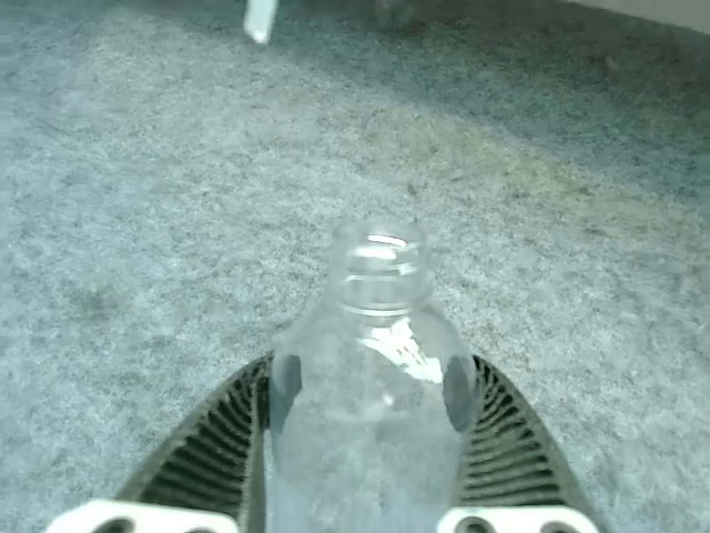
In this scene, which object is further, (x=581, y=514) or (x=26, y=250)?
(x=26, y=250)

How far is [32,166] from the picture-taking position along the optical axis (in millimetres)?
291

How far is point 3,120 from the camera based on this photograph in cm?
31.7

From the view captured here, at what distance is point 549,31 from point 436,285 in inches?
9.12

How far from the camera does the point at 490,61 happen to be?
0.34 meters

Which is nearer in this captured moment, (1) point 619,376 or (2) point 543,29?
(1) point 619,376

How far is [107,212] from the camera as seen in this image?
0.27 m

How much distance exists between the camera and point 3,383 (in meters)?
0.21

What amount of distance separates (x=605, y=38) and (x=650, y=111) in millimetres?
79

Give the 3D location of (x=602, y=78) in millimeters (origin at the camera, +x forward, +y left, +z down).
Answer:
(319, -149, -120)

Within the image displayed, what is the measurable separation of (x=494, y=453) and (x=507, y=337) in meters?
0.13

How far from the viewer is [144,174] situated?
28.3 cm

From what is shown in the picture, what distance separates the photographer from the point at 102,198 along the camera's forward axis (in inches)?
10.76

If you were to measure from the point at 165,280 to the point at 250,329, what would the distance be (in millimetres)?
52

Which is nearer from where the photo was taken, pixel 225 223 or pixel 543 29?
pixel 225 223

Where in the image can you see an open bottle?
(377, 334)

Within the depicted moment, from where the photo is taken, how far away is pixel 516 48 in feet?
1.12

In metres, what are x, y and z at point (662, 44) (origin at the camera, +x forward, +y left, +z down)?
(0.337, -0.199, -0.150)
